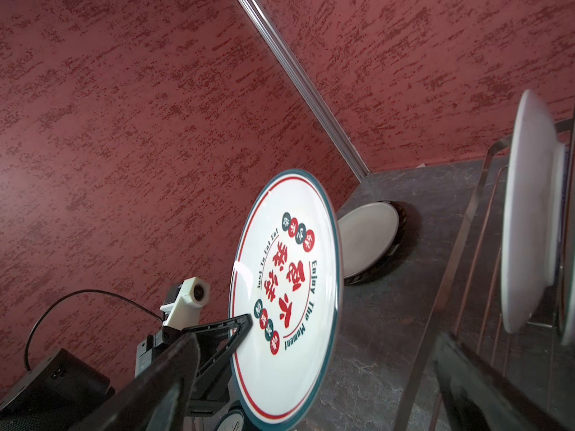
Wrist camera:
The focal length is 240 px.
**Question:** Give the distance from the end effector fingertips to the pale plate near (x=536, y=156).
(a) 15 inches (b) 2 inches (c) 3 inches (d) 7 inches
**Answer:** d

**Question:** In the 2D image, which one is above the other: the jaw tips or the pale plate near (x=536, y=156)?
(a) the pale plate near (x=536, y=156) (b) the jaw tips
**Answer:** a

